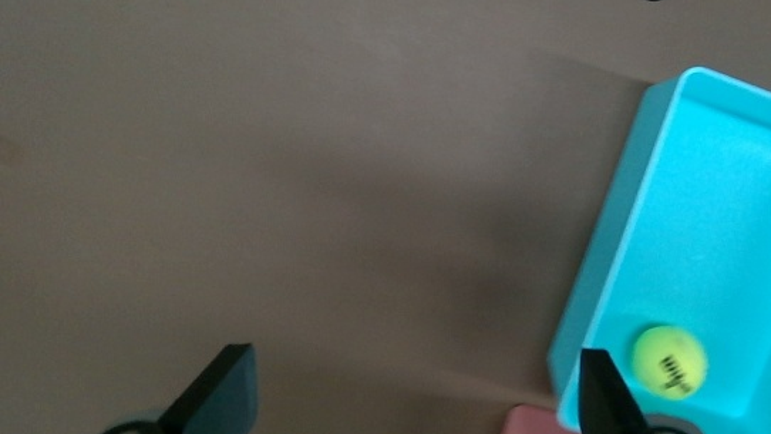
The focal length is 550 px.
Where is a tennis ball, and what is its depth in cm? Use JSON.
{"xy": [669, 362], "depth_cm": 51.8}
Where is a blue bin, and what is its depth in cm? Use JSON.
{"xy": [610, 246], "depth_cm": 47.7}
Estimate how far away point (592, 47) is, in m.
0.535
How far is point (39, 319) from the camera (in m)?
0.538
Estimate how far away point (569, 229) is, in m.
0.551
